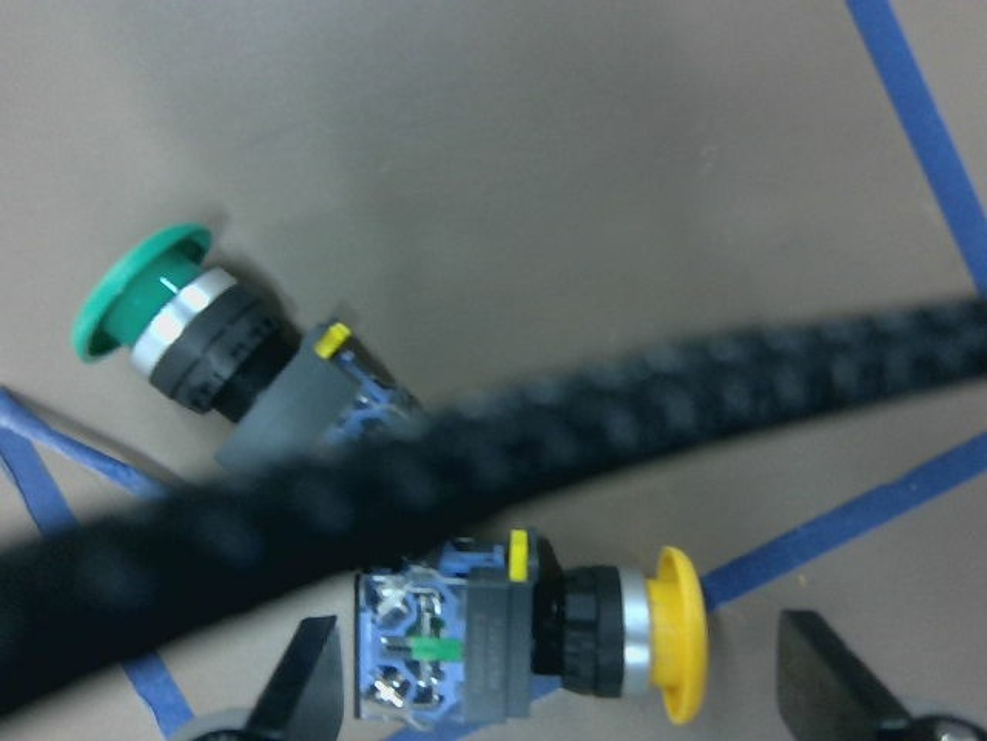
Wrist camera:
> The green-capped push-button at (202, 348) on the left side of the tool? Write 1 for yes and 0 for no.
1
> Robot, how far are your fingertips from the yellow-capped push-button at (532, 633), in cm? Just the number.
0.6
